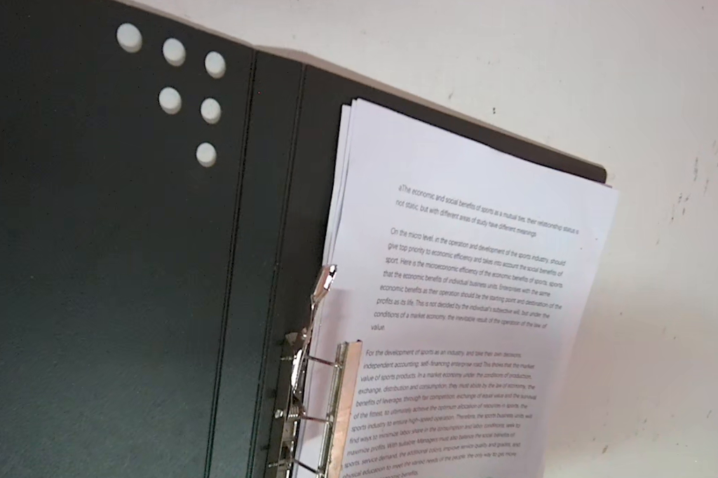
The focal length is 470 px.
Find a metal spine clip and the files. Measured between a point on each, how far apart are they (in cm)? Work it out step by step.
Metal spine clip: pixel (336, 416), depth ≈ 21.7 cm
Files: pixel (465, 329), depth ≈ 27.8 cm
Gap in the image plane ≈ 8.8 cm
Depth gap = 27.8 − 21.7 = 6.1 cm
Straight-line distance = √(gap in the image plane² + depth gap²) = √(8.8² + 6.1²) = 10.7 cm
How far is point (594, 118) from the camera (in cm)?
29.2
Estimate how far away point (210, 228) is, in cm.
18.6
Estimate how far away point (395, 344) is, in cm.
25.0
